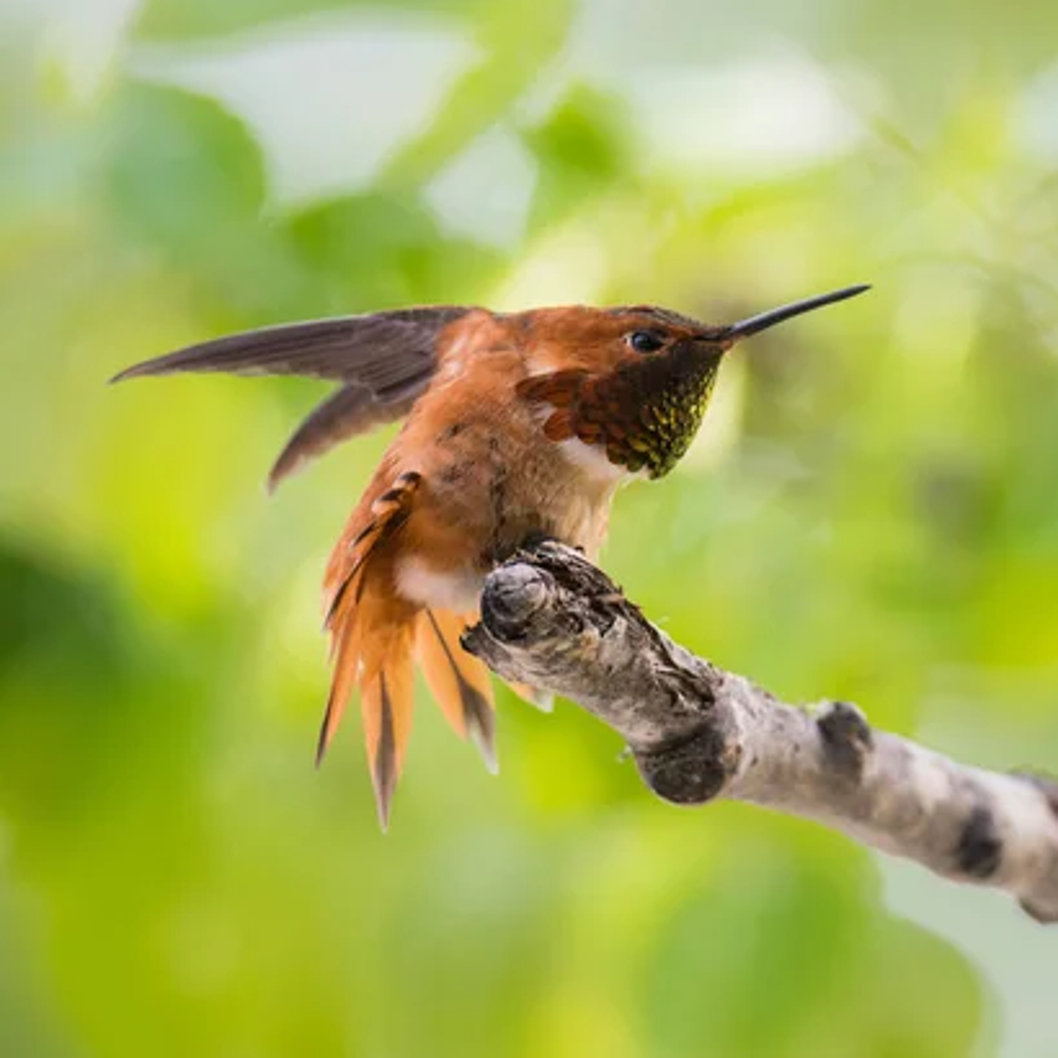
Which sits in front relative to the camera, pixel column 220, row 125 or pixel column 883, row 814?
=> pixel column 883, row 814
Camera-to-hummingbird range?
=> 321 mm
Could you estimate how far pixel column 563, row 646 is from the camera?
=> 298 mm
